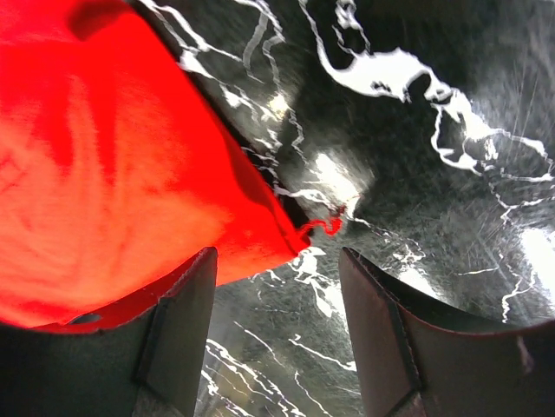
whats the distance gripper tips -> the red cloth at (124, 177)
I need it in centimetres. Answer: 8.6 centimeters
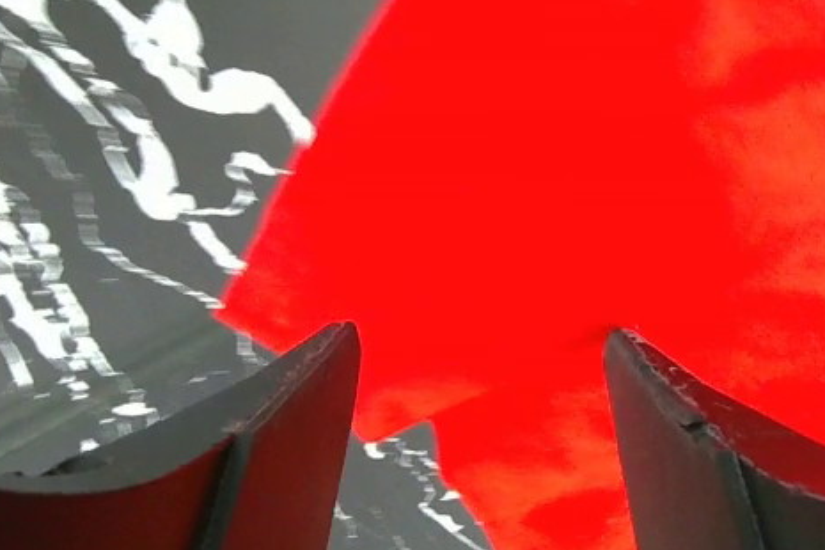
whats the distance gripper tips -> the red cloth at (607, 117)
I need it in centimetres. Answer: 6.3 centimeters
